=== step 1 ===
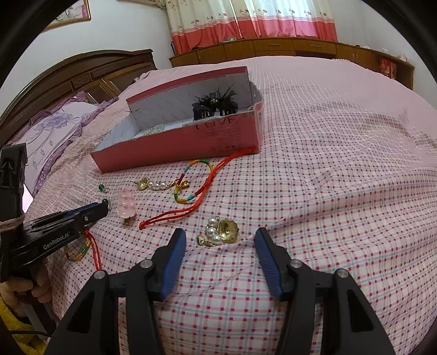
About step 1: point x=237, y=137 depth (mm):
173
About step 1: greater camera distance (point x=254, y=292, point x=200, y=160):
point x=200, y=160
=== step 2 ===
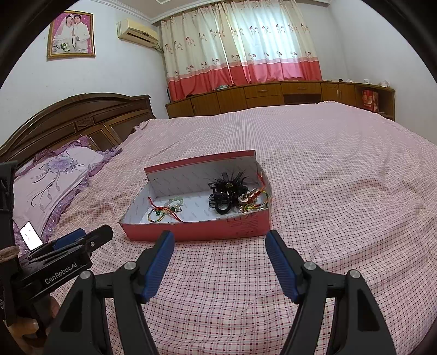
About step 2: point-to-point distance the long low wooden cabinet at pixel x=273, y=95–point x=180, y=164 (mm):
2122
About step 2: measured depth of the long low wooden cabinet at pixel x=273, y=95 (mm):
1921
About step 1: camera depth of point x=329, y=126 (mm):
180
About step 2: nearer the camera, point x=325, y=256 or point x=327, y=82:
point x=325, y=256
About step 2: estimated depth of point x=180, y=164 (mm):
373
